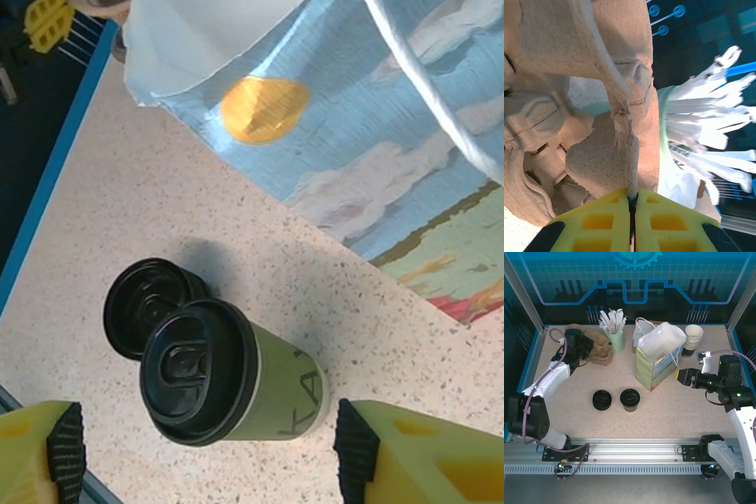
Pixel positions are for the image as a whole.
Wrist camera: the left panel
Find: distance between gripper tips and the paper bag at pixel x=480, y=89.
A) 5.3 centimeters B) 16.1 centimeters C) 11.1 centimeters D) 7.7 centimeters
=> B
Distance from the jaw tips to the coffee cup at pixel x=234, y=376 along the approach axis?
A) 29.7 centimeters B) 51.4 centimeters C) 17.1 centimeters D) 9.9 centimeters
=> C
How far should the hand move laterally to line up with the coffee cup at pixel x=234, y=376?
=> 1.7 centimeters right
